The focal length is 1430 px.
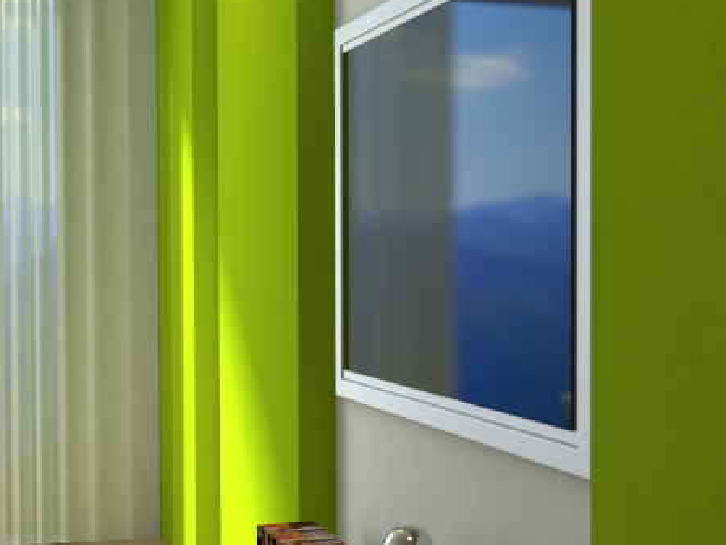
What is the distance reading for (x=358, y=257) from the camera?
3.50m

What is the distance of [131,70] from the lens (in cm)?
616

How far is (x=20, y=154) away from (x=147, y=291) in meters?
0.78

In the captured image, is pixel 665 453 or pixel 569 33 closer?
pixel 665 453

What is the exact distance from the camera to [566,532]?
2.40m

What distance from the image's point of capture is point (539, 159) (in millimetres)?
2429

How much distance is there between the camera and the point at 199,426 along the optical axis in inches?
210

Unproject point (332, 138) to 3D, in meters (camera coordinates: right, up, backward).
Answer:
(-0.08, 0.35, -3.82)

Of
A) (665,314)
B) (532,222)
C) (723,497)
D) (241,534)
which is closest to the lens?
(723,497)

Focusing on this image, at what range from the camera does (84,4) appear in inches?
235

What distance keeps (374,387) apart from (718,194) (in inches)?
69.2

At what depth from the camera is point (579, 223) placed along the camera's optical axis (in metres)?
2.27

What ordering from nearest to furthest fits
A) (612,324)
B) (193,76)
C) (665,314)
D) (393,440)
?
(665,314) → (612,324) → (393,440) → (193,76)

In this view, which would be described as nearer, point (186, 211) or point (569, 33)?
point (569, 33)

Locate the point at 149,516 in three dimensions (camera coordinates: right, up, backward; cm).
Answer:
(-91, -104, -619)

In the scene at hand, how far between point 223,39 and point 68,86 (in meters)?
1.42

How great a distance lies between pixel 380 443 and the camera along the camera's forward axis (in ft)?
11.3

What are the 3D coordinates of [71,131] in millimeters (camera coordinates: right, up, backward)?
(-1176, 570, -5963)

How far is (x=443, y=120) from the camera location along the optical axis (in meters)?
2.90

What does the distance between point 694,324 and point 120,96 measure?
452 centimetres

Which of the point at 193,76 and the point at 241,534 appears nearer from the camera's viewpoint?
the point at 241,534

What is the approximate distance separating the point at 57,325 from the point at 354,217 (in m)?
2.76

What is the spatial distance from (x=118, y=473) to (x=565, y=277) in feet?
13.2
